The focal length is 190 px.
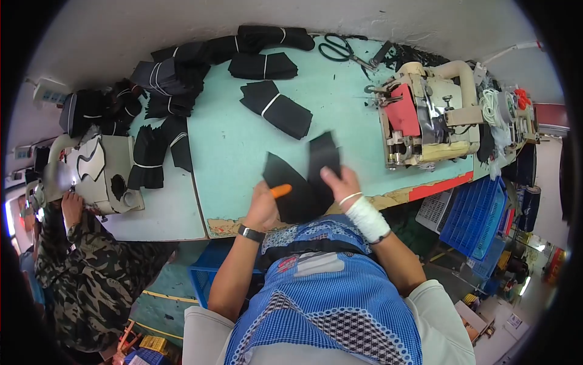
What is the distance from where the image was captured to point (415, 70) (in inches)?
12.48

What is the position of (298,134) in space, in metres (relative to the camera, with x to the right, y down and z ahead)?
(0.018, -0.096, 0.396)

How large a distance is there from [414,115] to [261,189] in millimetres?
385

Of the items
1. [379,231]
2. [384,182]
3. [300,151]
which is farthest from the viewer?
[384,182]

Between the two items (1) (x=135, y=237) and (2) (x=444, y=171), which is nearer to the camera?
(1) (x=135, y=237)

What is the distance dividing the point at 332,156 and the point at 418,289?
12.34 inches

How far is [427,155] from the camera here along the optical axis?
34.6cm

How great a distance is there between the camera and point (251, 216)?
14.50 inches

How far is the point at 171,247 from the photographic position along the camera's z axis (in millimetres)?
721

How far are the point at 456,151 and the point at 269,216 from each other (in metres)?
0.525

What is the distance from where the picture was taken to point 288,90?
0.434 m

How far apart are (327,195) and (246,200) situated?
7.96 inches

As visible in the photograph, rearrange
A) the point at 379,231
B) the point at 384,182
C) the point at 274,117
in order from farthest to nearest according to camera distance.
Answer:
the point at 384,182 > the point at 274,117 > the point at 379,231

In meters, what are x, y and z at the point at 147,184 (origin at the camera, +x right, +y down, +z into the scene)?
(-0.367, 0.017, 0.376)

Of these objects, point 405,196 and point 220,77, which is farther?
point 405,196

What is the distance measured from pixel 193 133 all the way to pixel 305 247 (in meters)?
0.383

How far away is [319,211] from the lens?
0.436m

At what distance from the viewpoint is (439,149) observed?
0.345 m

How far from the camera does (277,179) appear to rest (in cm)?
40.1

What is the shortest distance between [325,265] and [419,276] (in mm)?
197

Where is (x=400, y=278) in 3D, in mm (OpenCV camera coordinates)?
(219, 196, 280)

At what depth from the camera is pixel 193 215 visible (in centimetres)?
46.9

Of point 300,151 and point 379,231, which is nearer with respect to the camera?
point 379,231
